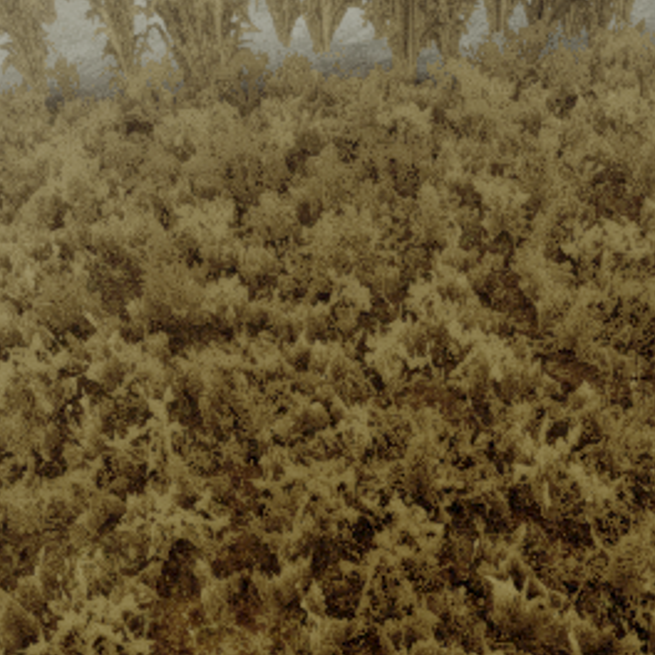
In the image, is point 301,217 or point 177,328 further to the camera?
point 301,217

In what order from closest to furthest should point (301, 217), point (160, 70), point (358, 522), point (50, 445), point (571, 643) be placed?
1. point (571, 643)
2. point (358, 522)
3. point (50, 445)
4. point (301, 217)
5. point (160, 70)

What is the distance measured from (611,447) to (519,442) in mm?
475

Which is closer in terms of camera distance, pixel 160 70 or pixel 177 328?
pixel 177 328

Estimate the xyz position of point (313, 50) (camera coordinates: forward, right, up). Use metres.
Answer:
(9.25, -0.17, 3.33)

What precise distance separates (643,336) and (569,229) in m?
1.31

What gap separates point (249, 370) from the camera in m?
5.23

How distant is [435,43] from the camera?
8653mm

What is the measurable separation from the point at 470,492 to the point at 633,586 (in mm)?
852

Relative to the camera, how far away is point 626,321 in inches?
224

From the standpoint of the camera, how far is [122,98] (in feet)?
27.5

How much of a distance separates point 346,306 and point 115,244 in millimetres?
2174

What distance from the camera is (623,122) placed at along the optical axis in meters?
7.14

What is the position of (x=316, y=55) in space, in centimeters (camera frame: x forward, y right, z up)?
(929, -15, 328)

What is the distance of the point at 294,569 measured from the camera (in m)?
4.56

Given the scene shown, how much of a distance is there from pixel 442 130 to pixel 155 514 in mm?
4356

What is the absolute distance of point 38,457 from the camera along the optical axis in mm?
5496

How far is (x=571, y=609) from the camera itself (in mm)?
4257

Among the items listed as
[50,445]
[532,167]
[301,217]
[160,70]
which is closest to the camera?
[50,445]

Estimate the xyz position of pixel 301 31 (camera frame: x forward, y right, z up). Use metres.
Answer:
(9.91, -0.34, 3.85)

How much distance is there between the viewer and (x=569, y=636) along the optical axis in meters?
4.21

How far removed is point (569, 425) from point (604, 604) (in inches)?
39.9
